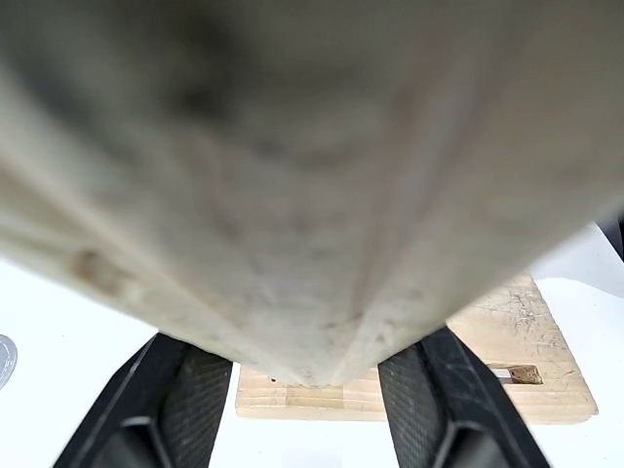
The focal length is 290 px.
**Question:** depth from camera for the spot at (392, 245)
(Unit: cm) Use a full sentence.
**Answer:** The spot at (392, 245) appears at a camera distance of 4.6 cm.

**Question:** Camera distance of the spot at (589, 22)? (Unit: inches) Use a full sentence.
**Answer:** In camera coordinates, the spot at (589, 22) has a depth of 1.2 in.

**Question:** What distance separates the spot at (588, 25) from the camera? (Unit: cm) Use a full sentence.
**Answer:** In camera coordinates, the spot at (588, 25) has a depth of 3.0 cm.

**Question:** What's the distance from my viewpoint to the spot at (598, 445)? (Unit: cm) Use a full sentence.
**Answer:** From the viewpoint of this photo, the spot at (598, 445) is 20.8 cm away.

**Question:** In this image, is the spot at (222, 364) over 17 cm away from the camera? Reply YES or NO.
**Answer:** NO

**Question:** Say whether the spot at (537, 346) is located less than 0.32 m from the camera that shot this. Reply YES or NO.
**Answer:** YES

